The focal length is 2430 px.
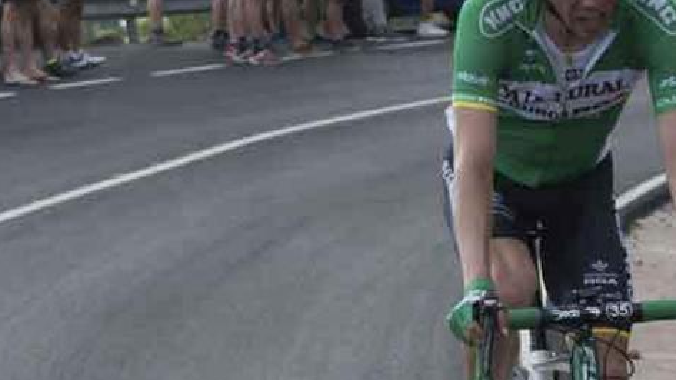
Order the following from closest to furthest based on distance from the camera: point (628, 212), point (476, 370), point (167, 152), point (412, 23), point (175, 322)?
point (476, 370), point (175, 322), point (628, 212), point (167, 152), point (412, 23)

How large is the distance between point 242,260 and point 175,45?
11948 millimetres

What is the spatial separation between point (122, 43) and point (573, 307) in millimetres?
21292

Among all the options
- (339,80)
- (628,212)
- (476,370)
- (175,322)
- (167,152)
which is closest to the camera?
(476,370)

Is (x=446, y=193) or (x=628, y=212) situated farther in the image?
(x=628, y=212)

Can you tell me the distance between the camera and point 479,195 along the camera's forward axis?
628 cm

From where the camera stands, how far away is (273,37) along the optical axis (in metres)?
24.0

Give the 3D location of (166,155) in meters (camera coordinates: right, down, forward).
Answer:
(-1.24, -0.25, 17.66)

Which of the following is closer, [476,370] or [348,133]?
[476,370]

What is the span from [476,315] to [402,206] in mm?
9787

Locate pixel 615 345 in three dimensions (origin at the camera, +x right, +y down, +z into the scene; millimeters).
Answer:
(711, 398, 6210)

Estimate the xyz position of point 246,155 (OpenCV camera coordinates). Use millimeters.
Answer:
(-665, -254, 17692)

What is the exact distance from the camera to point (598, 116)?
6.69 m

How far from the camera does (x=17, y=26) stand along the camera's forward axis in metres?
21.5

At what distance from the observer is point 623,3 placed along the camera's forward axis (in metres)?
6.48

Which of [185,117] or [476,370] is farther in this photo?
[185,117]

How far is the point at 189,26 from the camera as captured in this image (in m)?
29.1

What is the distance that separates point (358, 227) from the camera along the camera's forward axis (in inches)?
584

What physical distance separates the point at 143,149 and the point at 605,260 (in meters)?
11.5

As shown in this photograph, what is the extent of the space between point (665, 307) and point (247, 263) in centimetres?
806

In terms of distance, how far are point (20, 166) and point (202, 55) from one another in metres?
7.03

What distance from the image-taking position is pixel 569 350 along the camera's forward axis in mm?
6279

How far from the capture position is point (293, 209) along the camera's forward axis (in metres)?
15.4
